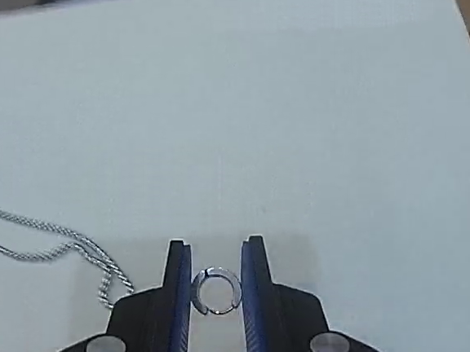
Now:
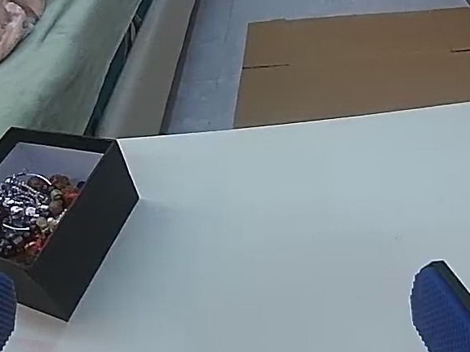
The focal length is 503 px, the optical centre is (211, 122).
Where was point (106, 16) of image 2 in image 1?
out of view
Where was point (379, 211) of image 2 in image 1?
[243, 154]
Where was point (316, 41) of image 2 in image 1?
out of view
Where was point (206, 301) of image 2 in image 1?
out of view
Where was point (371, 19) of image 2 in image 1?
out of view
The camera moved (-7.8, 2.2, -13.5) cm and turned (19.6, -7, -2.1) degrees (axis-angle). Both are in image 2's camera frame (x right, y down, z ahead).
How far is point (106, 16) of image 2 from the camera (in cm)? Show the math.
Match in image 1: out of view, so can't triangulate
Estimated depth ≈ 78.7 cm
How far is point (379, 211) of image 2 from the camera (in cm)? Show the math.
Match in image 1: (243, 154)
Lens distortion: too large to triangulate
Estimated depth ≈ 32.3 cm
